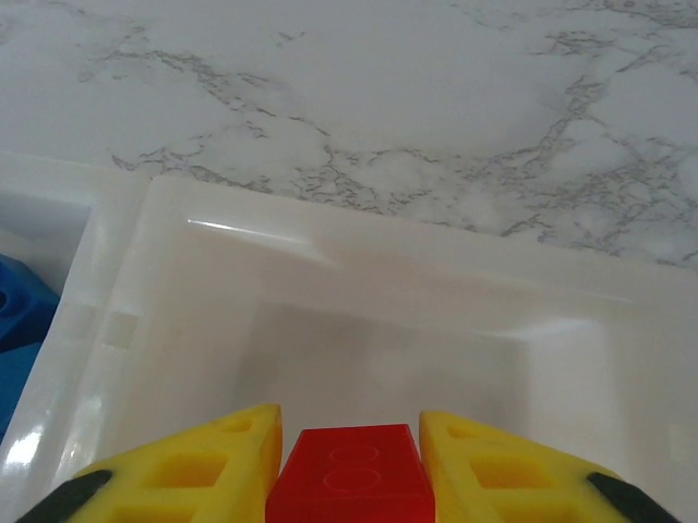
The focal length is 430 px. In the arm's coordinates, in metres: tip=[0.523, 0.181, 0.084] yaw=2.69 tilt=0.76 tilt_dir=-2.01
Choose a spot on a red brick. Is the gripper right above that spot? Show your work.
Red brick: pixel (349, 484)
Spot straight below the gripper: (351, 429)
Offset right in the picture ≈ 0.000 m
Offset up in the picture ≈ -0.009 m
Picture right, in the arm's axes = (cos(yaw), sin(yaw)) = (cos(2.69), sin(2.69)) = (-0.900, 0.436)
Picture up, in the arm's axes = (-sin(yaw), cos(yaw)) = (-0.436, -0.900)
Move = offset right · picture right + offset up · picture up = 0.000 · (-0.900, 0.436) + (-0.009) · (-0.436, -0.900) = (0.004, 0.008) m
Goal = tip + move = (0.523, 0.181) + (0.004, 0.008) = (0.527, 0.189) m
Distance to move = √(0.004² + 0.008²) = 0.009 m
Lined up (within 0.02 m)? 0.009 < 0.02, so yes
